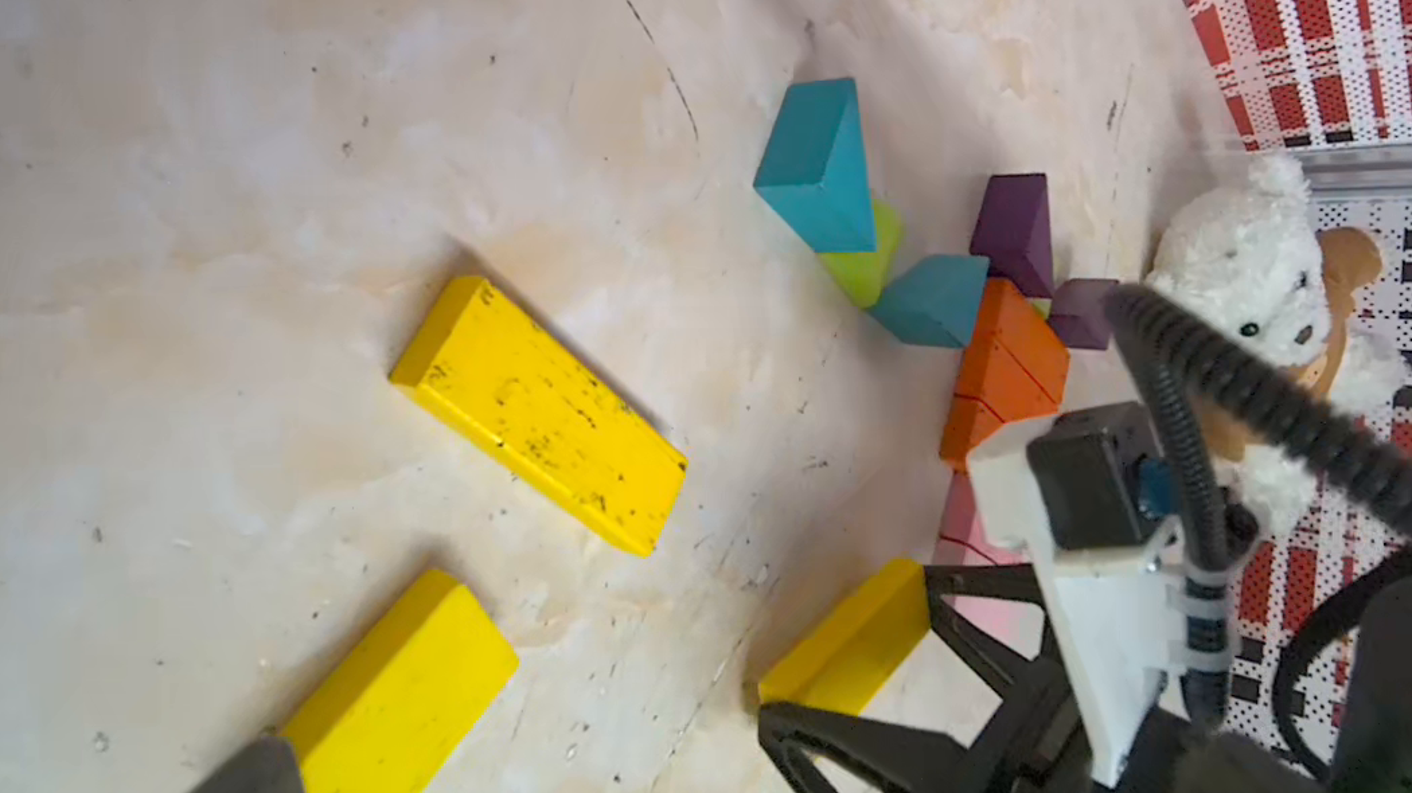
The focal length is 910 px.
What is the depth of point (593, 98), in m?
0.262
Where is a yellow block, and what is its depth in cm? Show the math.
Pixel: (491, 377)
Edge pixels: (513, 469), (585, 369)
Span in pixels = √((585 − 513)² + (469 − 369)²) = 123 px
Physical span ≈ 3.0 cm
Distance = focal length × physical span / span in pixels = 910 × 3.0 / 123 = 22.2 cm
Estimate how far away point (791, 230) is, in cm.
33.0
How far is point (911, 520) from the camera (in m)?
0.398
